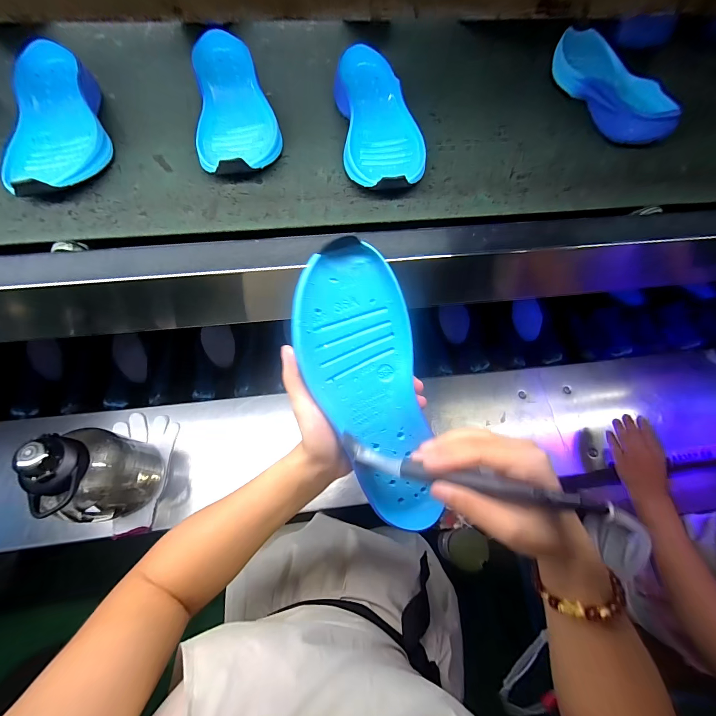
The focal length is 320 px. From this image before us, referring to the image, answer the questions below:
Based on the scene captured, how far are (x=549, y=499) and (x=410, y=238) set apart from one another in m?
0.266

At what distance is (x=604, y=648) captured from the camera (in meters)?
0.228

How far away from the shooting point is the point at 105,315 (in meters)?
0.529

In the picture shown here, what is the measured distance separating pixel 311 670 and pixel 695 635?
64.7 cm

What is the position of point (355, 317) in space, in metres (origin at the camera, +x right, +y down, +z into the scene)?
(-0.002, -0.032, 0.257)

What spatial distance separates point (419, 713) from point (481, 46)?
81.6 centimetres

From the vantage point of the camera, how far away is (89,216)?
0.345 metres

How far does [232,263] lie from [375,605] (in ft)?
1.324

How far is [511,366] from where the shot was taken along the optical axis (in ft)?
2.662

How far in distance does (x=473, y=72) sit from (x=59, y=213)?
1.985 ft

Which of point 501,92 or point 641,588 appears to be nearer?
point 501,92

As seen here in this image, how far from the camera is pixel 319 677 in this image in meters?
0.201

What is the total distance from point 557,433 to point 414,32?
788mm

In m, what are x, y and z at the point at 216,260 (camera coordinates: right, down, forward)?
(-0.139, -0.096, 0.319)

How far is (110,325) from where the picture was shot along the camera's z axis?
53.9 cm

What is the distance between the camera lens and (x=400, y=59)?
50.2 cm

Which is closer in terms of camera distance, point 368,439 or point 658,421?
point 368,439

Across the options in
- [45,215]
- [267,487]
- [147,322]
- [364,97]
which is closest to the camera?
[267,487]

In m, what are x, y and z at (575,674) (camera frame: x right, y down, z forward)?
(0.162, 0.235, 0.240)

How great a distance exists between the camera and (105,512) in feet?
1.775

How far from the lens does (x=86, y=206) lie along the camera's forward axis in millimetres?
349

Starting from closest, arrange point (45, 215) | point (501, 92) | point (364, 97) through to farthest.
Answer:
1. point (45, 215)
2. point (364, 97)
3. point (501, 92)

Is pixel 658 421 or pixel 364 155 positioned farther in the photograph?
pixel 658 421
